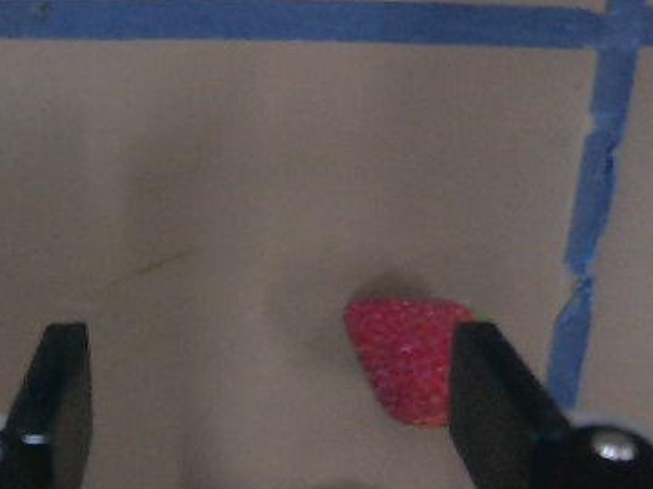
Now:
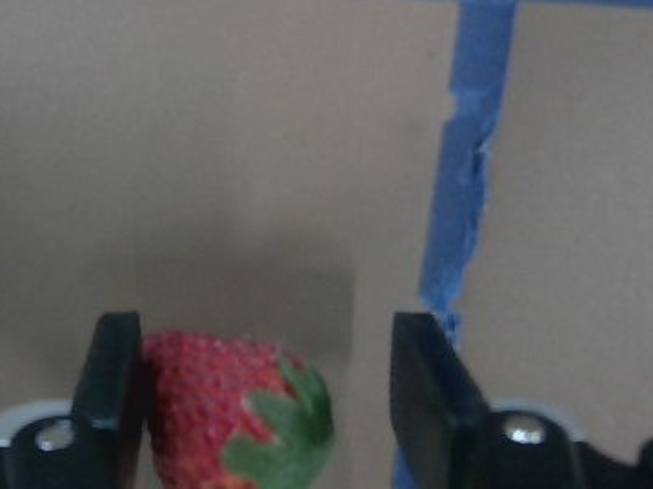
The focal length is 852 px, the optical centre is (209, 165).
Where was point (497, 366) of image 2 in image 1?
[623, 310]
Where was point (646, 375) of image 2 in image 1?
out of view
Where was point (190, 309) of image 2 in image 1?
[401, 279]
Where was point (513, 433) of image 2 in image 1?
on the gripper
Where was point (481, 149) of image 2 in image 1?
[612, 154]
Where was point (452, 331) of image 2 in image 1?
[589, 289]
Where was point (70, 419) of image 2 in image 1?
on the gripper
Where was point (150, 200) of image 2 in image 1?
[374, 201]
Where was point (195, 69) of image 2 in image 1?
[409, 106]
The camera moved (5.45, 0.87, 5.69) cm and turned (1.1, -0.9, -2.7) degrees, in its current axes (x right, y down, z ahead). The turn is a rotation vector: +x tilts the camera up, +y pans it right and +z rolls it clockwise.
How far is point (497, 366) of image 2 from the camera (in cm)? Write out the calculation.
Same point in image 1: (623, 310)
Lens distortion: small
Corrected for the turn = (623, 310) rotated by (-1.1, 0.9, 2.7) degrees = (633, 348)
Parallax in x = 633 - 497 = 136 px
Pixels from centre = 633 - 209 = 424 px
Depth = (focal length × move right - pixels from centre × move ahead) / parallax = (852 × 5.45 - 424 × 5.69) / 136 = (4643.4 - 2412.56) / 136 = 2230.84 / 136 = 16.4 cm
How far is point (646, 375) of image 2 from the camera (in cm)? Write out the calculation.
Same point in image 1: out of view, so can't triangulate
Depth by eye ≈ 16.4 cm
